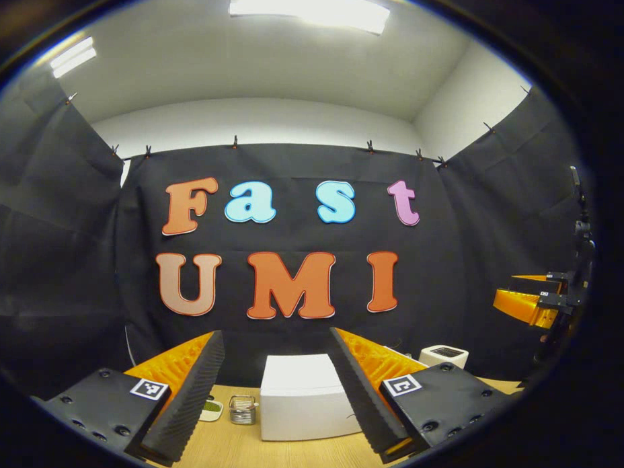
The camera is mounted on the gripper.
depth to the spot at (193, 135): 1.672 m
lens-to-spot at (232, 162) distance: 0.985 m
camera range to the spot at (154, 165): 0.896 m
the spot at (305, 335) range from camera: 0.793 m
